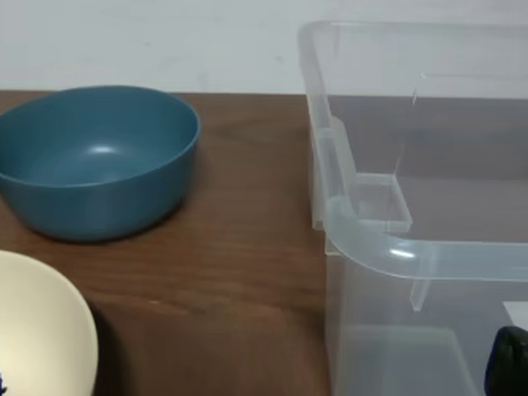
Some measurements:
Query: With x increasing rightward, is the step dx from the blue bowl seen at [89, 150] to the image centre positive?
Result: yes
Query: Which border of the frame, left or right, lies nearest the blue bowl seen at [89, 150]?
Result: left
